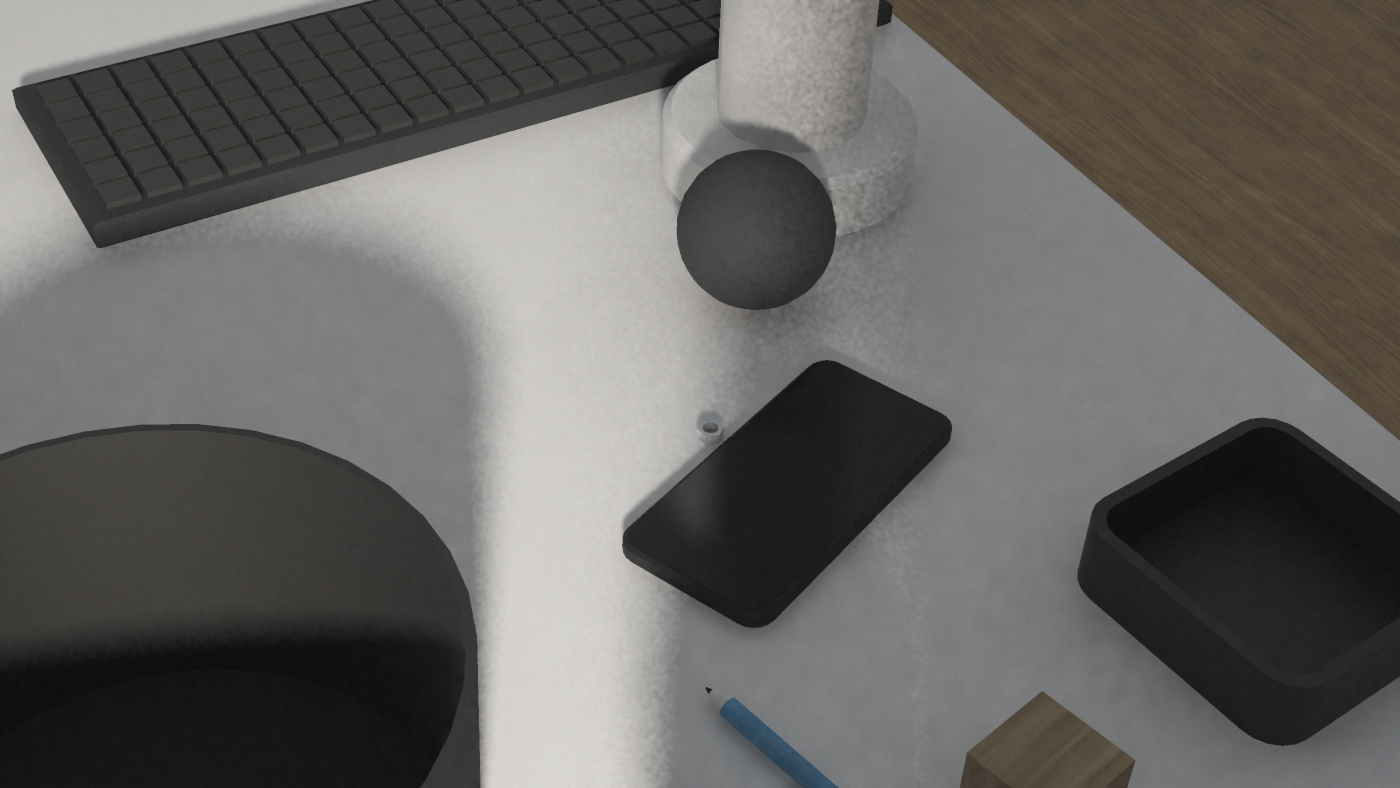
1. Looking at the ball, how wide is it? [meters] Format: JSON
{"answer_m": 0.068}
